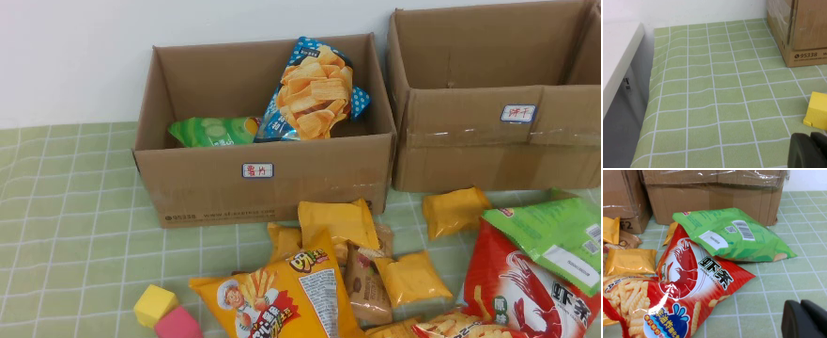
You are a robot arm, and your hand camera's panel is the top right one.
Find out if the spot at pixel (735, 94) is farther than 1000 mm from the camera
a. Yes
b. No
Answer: b.
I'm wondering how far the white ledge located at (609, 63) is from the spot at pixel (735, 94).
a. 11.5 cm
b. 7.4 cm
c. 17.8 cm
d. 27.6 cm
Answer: d.
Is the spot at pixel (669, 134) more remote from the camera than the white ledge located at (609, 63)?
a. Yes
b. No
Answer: b.
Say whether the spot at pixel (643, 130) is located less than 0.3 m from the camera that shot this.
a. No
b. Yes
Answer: a.
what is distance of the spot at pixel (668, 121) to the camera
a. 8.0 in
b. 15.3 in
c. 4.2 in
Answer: b.
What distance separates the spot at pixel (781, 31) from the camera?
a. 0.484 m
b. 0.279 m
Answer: a.
